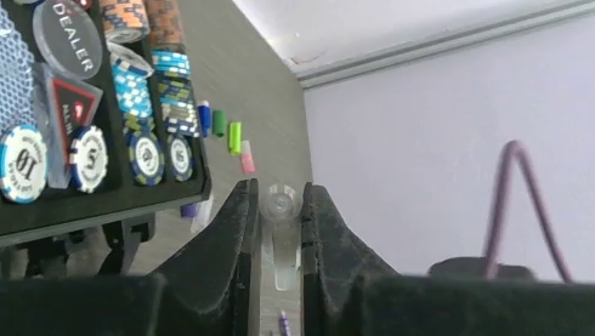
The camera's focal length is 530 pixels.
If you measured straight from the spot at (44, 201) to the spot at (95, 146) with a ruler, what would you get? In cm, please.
5.6 cm.
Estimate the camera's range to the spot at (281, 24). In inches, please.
32.5 in.
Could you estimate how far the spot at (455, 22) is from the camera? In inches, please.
34.6 in.
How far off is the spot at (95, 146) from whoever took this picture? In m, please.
0.311 m.
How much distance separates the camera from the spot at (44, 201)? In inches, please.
10.4 in.
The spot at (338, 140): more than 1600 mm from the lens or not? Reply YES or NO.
NO.
